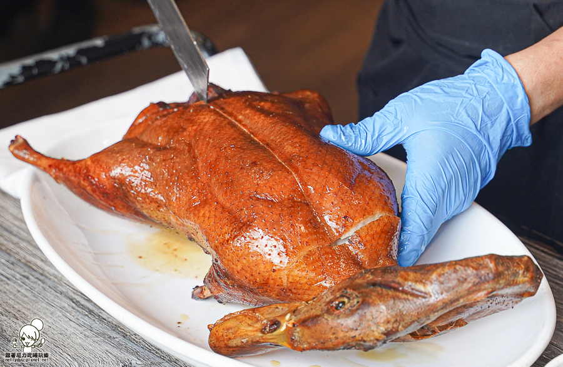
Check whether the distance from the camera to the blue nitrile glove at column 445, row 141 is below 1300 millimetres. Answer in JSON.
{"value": true}

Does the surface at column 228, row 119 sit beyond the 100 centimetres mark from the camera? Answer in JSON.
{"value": false}

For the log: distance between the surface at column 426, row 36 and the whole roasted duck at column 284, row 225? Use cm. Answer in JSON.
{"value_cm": 32.3}

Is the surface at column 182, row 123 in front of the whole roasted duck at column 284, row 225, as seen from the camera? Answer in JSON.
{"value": false}

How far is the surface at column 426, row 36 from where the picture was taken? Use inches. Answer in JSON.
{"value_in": 29.3}

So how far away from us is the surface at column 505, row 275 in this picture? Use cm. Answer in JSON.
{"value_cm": 43.8}

